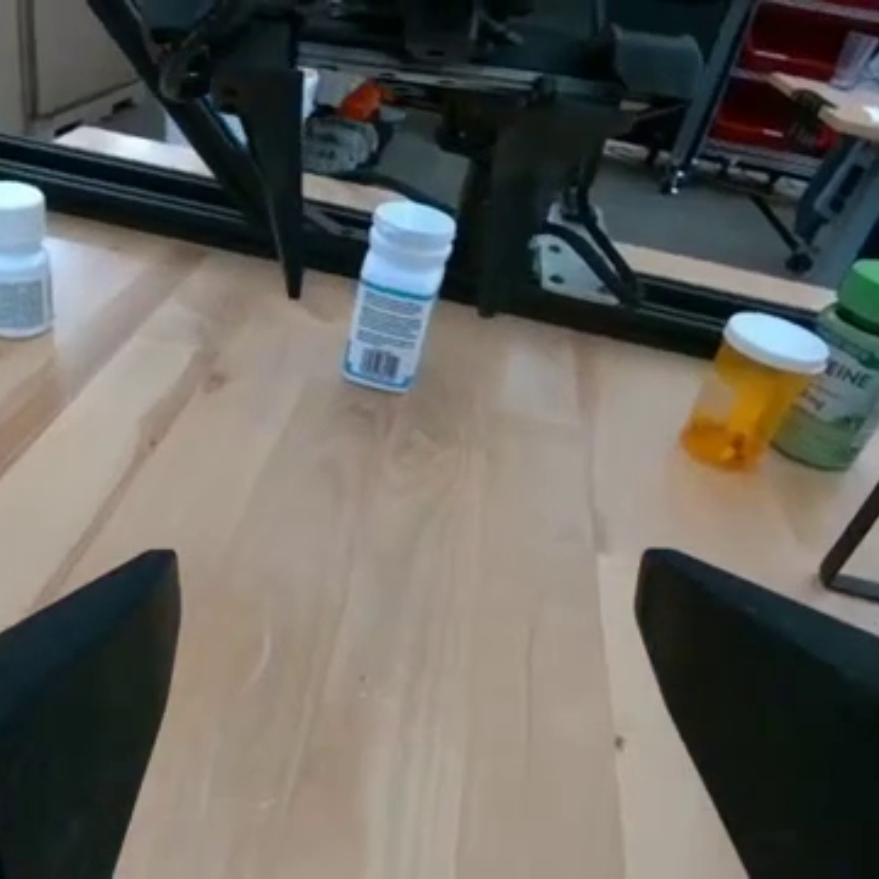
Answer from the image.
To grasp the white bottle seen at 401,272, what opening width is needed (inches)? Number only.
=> 1.4
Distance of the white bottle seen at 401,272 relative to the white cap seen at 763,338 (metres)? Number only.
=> 0.168
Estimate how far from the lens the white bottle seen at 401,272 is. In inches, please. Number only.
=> 14.3
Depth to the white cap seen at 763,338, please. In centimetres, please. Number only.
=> 36.1
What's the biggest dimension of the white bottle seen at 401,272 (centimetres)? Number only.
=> 8.8
